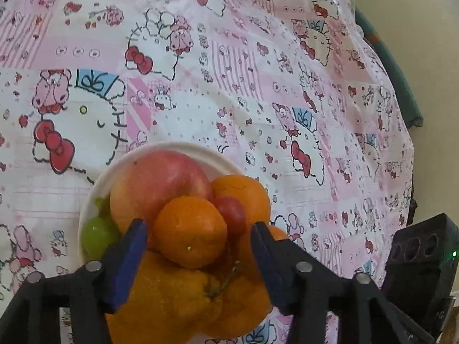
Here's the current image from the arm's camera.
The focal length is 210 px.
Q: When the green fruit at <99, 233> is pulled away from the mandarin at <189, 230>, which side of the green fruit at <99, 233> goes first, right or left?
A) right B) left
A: B)
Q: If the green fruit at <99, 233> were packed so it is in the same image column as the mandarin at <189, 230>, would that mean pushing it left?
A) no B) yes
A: A)
